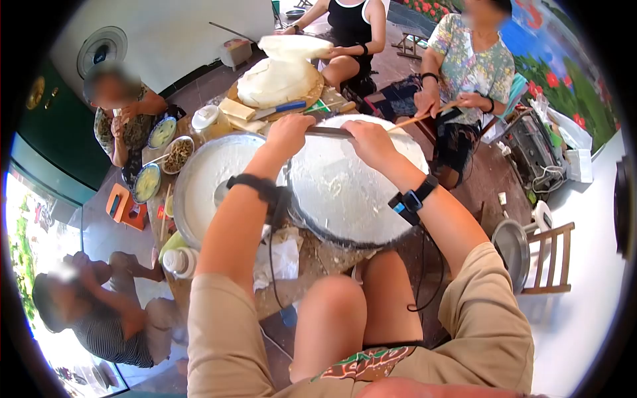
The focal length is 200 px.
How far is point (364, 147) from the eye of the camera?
0.35 m

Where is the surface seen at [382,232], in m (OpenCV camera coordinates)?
(0.140, 0.056, 0.447)

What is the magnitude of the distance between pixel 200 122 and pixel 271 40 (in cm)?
54.1

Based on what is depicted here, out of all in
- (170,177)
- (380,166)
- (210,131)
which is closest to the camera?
(380,166)

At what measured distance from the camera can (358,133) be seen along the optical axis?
0.34 metres

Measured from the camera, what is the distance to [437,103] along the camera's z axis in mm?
490

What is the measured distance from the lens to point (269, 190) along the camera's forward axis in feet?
0.98

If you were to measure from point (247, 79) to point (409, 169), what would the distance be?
0.81 metres

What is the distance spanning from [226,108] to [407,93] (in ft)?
2.51

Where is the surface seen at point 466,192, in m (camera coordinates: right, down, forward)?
(0.947, -0.098, 1.076)

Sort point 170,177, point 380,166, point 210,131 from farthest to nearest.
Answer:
point 170,177
point 210,131
point 380,166

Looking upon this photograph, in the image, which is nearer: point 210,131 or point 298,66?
point 210,131

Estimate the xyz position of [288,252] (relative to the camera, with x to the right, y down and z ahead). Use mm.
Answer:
(-87, 121, 538)

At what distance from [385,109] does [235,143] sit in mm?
625

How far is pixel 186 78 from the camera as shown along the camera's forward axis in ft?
4.79

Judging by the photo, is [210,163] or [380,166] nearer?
[380,166]

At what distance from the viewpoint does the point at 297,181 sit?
19.25 inches

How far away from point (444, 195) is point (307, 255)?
0.41 meters

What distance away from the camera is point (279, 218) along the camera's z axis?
13.77 inches

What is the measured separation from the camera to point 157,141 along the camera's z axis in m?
0.66

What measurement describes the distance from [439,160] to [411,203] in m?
0.56

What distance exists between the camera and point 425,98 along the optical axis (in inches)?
19.28

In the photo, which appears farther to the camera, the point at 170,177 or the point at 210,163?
the point at 170,177
